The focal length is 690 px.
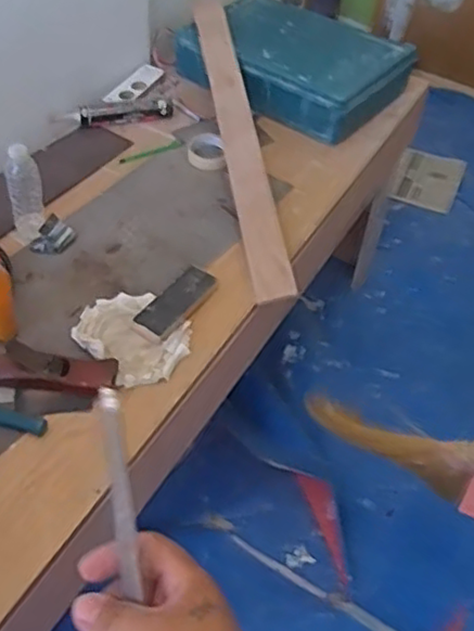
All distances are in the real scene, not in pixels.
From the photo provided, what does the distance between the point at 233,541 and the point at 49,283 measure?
0.694m

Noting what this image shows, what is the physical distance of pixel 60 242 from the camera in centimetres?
120.9

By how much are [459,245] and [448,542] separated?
38.73 inches

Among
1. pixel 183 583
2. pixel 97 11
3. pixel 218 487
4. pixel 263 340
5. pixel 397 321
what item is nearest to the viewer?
pixel 183 583

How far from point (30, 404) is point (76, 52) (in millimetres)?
835

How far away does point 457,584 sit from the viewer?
4.988 ft

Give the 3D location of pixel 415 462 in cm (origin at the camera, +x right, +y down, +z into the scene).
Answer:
(32.3, 26.4, 133.4)

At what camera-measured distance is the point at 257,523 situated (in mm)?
1556

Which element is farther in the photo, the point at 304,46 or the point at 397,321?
the point at 397,321

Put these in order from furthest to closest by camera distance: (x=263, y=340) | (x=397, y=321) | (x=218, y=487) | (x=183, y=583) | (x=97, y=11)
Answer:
1. (x=397, y=321)
2. (x=218, y=487)
3. (x=97, y=11)
4. (x=263, y=340)
5. (x=183, y=583)

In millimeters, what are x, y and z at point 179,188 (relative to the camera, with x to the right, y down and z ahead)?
(-115, -254, 1352)

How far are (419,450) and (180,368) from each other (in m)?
0.494

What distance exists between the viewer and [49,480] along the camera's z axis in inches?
36.58

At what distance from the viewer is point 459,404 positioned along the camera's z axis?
1739 millimetres

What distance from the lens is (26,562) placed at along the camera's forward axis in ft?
2.799

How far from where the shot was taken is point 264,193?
4.218 ft

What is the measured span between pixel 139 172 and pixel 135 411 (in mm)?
577

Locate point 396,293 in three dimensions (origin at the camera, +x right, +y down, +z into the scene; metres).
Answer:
(0.455, -0.069, 2.050)

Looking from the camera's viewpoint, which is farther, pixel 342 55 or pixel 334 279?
pixel 334 279

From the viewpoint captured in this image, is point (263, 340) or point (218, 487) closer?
point (263, 340)

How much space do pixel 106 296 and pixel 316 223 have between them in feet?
1.442

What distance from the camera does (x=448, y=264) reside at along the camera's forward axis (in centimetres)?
213.7

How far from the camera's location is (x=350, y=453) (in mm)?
1657
